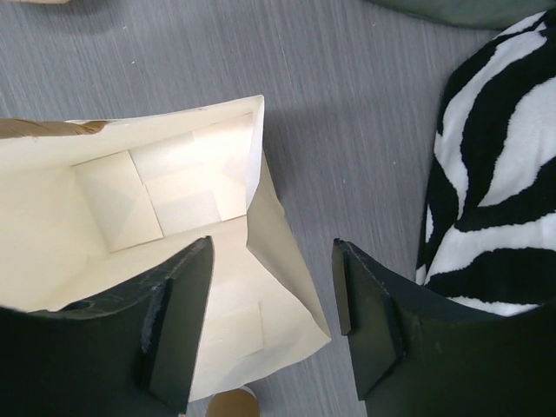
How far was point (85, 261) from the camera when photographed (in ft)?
1.175

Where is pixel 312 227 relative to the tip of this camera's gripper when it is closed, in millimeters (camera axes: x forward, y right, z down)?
(265, 43, 5)

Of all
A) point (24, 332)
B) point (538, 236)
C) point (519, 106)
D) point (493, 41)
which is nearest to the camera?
point (24, 332)

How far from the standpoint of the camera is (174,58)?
0.363 m

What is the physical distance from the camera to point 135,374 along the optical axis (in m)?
0.076

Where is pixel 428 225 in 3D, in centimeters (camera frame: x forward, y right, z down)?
(40.2, 17.7, 2.0)

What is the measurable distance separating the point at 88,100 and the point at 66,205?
0.116 metres

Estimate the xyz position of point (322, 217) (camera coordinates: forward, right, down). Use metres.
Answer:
(0.413, 0.052, 0.011)

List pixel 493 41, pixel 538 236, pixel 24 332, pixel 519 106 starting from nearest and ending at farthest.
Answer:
pixel 24 332, pixel 538 236, pixel 519 106, pixel 493 41

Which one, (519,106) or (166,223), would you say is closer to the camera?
(519,106)

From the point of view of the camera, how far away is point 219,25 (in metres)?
0.360

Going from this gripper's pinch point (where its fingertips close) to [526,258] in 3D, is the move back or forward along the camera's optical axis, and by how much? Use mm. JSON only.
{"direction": "forward", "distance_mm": 140}

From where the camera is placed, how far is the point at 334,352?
452mm

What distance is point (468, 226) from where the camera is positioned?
0.339 meters

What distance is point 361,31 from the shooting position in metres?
0.373

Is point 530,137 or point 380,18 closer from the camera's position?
point 530,137

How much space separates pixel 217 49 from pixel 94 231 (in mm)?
247

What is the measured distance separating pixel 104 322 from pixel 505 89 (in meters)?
0.378

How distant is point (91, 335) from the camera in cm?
5.8

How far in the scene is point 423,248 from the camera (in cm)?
42.0

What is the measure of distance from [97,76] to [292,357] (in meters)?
0.357

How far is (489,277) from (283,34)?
1.059ft

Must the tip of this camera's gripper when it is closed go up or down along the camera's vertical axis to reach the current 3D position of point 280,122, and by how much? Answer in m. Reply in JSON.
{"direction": "up", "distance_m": 0.115}

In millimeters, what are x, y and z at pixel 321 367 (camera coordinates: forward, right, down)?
(455, 57, 215)

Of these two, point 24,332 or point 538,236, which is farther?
point 538,236

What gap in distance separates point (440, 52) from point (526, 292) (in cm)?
26.8

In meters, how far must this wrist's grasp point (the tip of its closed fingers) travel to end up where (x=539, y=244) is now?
0.256
